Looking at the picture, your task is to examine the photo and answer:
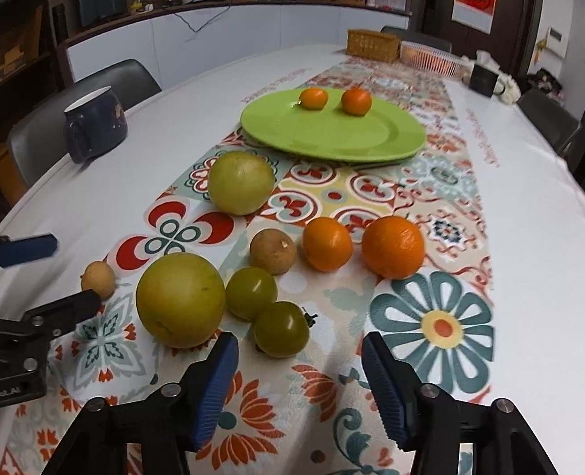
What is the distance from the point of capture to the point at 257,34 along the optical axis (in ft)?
4.515

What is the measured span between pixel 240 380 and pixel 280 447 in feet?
0.136

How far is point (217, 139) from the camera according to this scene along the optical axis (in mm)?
300

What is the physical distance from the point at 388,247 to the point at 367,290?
0.107 ft

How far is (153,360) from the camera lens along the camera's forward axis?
5.16 inches

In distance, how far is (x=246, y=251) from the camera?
18.5 cm

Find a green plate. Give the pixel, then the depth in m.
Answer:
(322, 136), 0.288 m

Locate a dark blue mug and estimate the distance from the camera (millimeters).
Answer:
(94, 122), 266 millimeters

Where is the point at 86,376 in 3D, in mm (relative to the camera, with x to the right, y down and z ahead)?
(-131, 83, 118)

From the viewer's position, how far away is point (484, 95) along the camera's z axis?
1.991 ft

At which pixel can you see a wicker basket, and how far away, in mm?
(373, 44), 680 mm

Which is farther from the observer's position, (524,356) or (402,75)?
(402,75)

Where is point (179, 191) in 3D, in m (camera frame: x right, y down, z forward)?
(-0.102, -0.044, 0.233)

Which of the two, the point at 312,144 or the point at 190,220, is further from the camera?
the point at 312,144

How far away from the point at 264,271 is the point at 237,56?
5.267 feet

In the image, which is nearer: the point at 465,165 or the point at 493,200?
the point at 493,200

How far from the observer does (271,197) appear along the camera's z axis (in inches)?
8.80

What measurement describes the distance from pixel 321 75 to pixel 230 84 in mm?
192

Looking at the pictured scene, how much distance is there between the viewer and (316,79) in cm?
48.8

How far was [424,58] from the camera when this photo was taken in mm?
668
